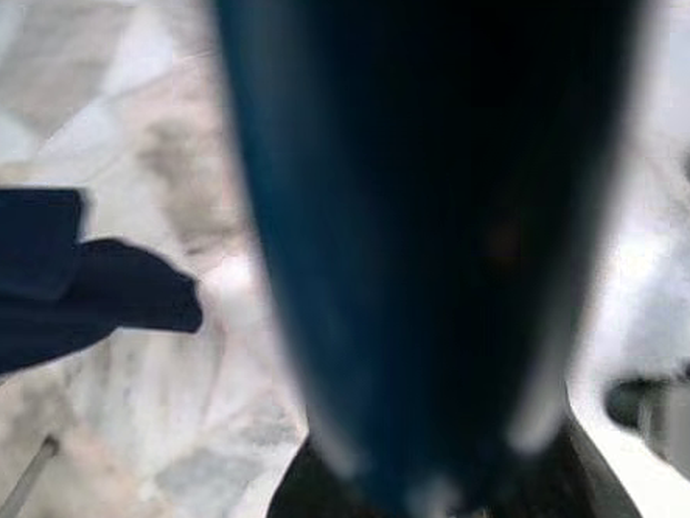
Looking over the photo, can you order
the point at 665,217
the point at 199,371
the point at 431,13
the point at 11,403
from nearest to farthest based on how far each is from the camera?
the point at 431,13 < the point at 665,217 < the point at 199,371 < the point at 11,403

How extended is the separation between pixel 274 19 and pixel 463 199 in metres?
0.029

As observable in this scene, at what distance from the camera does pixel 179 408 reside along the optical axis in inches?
38.95

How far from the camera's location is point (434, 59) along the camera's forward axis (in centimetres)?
6.9

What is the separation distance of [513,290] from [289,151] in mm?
33

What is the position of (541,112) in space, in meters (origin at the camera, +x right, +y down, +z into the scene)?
(0.023, -0.017, 0.074)

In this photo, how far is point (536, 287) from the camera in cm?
8.1

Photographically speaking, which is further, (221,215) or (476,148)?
(221,215)

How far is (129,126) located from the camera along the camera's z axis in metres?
1.080

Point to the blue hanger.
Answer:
(434, 189)

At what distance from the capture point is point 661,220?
2.432ft

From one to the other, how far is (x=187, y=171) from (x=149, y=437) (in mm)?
424

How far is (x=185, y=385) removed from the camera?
990 mm

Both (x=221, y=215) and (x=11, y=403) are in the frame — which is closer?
(x=221, y=215)

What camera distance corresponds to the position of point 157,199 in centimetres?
104.5

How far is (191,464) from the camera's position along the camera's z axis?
0.972 meters

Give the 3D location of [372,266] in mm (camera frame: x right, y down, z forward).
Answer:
(3, 1, 79)

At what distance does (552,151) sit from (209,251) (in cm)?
95.2
